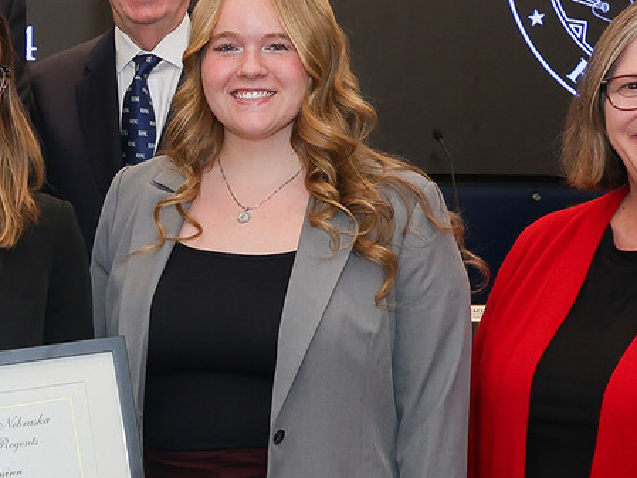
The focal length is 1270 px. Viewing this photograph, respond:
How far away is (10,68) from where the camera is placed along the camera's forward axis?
7.60ft

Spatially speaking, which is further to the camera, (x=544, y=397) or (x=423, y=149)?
(x=423, y=149)

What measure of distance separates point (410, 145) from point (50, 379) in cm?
387

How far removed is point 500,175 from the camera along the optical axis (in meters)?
5.86

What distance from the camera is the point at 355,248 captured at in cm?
220

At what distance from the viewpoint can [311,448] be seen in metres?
2.12

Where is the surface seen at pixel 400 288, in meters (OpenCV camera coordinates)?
(0.14, 0.08, 2.22)

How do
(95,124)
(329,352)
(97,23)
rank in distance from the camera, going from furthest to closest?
(97,23), (95,124), (329,352)

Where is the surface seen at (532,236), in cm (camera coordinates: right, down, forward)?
(43, -1, 269)

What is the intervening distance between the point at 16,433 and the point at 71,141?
56.0 inches

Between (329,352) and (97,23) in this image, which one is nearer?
(329,352)

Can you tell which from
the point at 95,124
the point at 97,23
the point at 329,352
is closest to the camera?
the point at 329,352

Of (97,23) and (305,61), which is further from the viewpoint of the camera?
(97,23)

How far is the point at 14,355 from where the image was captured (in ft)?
6.66

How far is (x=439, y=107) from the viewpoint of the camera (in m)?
5.77

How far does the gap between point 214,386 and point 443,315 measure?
41cm

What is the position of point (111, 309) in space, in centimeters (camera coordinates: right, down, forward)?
(-38, 13, 234)

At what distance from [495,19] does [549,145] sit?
616 millimetres

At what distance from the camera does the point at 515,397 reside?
2.39 meters

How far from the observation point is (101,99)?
136 inches

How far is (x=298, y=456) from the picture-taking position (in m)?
2.12

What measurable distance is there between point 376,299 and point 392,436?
0.23 metres

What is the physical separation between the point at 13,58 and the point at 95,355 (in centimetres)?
67
